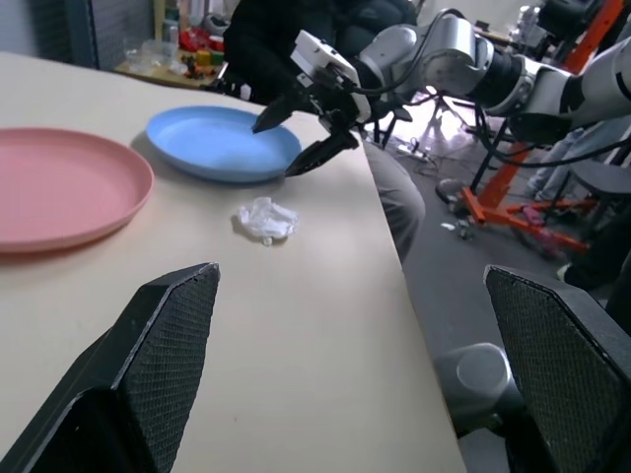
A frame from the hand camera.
Which is closer to where the photo was taken from, the point at 588,363 or the point at 36,141? Answer in JSON.
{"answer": "point at 588,363"}
Which is closer to where the photo was taken from, the point at 289,153 or the point at 608,404? Answer in JSON.
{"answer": "point at 608,404"}
Which is closer to where the photo was taken from, the point at 272,229 or the point at 164,295? Answer in JSON.
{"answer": "point at 164,295"}
Estimate the distance between the camera and the point at 19,136. (Unit: millimetres) Answer in JSON.
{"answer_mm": 400}
Determine the distance from the point at 289,153 to the point at 164,295. (Unit: millimetres) Answer in JSON.
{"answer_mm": 453}
